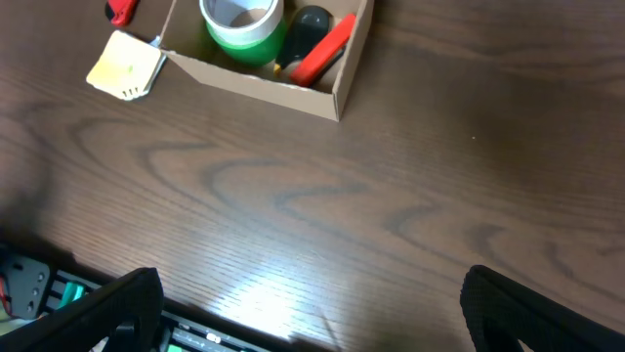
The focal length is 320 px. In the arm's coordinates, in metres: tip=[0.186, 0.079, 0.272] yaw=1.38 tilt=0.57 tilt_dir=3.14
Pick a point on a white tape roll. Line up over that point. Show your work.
White tape roll: at (250, 32)
Where the gripper would land: (339, 235)
Gap right in the picture ≈ -0.084 m
Gap up in the picture ≈ 0.203 m
Picture right, in the arm's axes = (cos(yaw), sin(yaw)) = (cos(1.38), sin(1.38)) = (0.190, 0.982)
Picture up, in the arm's axes = (-sin(yaw), cos(yaw)) = (-0.982, 0.190)
Move = gap right * picture right + gap up * picture up = -0.084 * (0.190, 0.982) + 0.203 * (-0.982, 0.190) = (-0.215, -0.044) m
New position = tip + move = (0.186, 0.079) + (-0.215, -0.044) = (-0.029, 0.035) m
Distance to move = sqrt((-0.215)^2 + (-0.044)^2) = 0.219 m
Lined up to begin with (within 0.02 m)? 0.219 >= 0.02, so no
